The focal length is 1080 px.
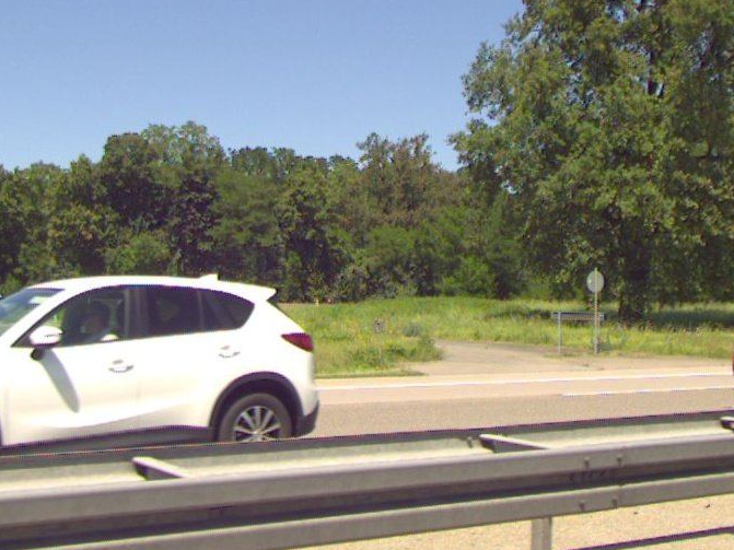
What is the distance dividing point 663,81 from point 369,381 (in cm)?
4637

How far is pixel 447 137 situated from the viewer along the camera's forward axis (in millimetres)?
55804

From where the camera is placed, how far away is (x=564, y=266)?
174ft

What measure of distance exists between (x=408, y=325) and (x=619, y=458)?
16.3ft

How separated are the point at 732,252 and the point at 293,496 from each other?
54467 mm

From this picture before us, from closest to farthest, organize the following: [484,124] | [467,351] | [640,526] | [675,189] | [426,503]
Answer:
1. [426,503]
2. [640,526]
3. [467,351]
4. [675,189]
5. [484,124]

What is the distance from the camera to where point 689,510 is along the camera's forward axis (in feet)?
24.4

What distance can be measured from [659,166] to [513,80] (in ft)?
29.7

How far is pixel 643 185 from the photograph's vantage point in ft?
165

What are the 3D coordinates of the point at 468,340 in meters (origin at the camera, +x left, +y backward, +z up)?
(-0.96, -10.58, -0.61)

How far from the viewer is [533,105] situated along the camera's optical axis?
174 feet

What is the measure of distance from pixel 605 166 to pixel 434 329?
1671 inches

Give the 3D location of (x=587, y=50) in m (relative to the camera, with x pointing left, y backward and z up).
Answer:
(-10.72, -54.50, 10.61)

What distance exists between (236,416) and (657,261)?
4588 centimetres

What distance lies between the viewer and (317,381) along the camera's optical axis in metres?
9.49

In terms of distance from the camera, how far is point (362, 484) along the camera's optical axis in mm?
4448

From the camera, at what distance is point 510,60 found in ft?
202

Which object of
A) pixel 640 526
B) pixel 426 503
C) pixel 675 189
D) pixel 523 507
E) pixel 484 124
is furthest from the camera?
pixel 484 124

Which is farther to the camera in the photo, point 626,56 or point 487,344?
point 626,56

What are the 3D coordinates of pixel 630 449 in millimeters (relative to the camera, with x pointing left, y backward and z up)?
(-1243, -5316, -803)

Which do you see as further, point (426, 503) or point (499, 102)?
point (499, 102)

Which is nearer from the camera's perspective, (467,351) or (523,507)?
(523,507)

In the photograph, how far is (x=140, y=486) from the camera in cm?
374
